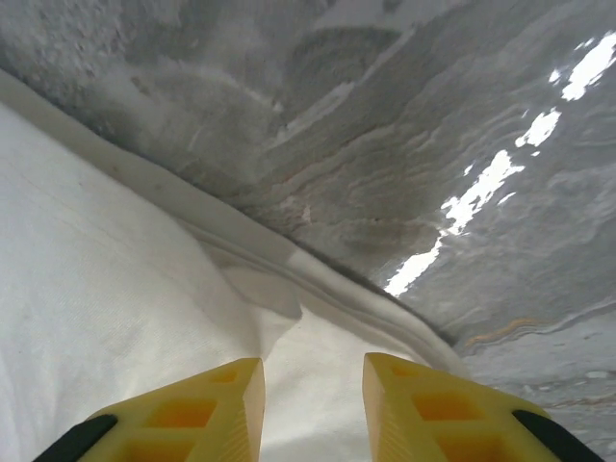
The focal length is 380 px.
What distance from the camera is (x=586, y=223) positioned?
0.309ft

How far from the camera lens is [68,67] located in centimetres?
9.1

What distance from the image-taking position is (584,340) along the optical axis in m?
0.113

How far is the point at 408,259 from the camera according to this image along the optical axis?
106mm

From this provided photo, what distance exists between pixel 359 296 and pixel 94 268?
82 mm

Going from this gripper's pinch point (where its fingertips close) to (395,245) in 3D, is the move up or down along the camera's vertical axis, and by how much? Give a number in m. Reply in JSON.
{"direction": "up", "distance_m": 0.031}

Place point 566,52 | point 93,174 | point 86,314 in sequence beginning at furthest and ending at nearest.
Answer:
point 86,314 → point 93,174 → point 566,52

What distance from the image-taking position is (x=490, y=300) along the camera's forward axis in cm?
11.0

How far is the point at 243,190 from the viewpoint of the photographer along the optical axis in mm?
102

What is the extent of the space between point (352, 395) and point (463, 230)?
6.9cm

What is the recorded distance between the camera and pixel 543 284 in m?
0.105

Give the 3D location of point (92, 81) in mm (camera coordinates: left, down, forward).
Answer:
(53, -37, 92)

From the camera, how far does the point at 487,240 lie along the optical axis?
100mm

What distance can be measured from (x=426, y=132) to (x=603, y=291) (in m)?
0.069

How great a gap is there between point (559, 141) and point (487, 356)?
0.072 m

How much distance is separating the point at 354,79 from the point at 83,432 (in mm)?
85

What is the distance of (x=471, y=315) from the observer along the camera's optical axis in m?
0.114

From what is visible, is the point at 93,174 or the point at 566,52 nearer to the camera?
the point at 566,52

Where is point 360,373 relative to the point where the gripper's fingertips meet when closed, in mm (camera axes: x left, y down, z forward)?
(-16, 11, 29)

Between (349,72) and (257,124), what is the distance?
0.99 inches

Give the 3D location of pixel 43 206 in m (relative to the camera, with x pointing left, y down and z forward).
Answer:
(0.077, -0.007, 0.108)

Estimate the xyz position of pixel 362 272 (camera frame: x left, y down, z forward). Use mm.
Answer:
(-16, 12, 111)

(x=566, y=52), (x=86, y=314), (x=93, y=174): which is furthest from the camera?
(x=86, y=314)

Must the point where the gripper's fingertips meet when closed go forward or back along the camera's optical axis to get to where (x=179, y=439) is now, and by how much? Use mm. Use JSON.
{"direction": "back", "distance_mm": 34}

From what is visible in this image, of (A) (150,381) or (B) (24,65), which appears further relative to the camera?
(A) (150,381)

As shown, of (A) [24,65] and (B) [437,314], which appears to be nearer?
(A) [24,65]

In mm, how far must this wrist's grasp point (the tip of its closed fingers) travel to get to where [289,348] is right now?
28
